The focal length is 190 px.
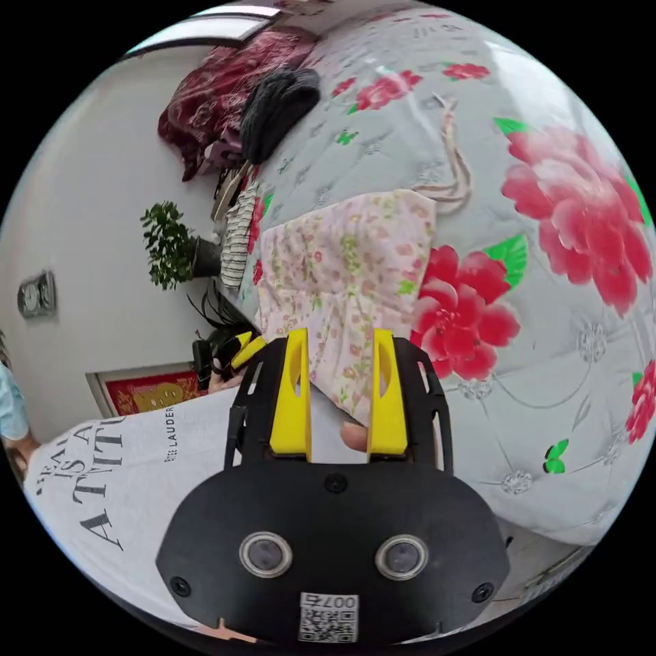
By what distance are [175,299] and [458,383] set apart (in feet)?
4.509

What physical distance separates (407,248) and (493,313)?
0.300ft

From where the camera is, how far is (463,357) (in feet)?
0.455

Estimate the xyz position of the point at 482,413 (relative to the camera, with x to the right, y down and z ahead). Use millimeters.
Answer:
(129, 65, 122)

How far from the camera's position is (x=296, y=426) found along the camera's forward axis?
0.066 meters

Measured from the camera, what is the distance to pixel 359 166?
20.0 centimetres

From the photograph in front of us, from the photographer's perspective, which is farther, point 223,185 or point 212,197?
point 212,197

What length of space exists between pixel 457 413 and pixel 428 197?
0.673ft

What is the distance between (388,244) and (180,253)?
88.6 centimetres

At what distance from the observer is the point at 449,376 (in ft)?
0.486

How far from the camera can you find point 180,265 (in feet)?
2.049

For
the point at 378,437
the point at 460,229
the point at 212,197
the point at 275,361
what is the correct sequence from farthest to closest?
the point at 212,197
the point at 460,229
the point at 275,361
the point at 378,437

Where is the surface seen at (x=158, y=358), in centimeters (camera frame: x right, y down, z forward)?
(-119.8, 16.2, 102.7)

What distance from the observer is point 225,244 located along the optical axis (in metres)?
0.606

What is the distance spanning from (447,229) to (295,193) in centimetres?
32.2

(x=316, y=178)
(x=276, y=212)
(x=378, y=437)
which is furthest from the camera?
(x=276, y=212)

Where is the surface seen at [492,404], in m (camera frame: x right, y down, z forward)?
(0.134, 0.056, 0.117)

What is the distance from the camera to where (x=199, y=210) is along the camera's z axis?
848 mm

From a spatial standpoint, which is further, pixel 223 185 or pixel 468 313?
pixel 223 185

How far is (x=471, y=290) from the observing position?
5.18 inches

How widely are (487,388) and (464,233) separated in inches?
5.13

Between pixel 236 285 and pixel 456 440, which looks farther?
pixel 236 285

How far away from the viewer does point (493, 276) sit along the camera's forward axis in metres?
0.115
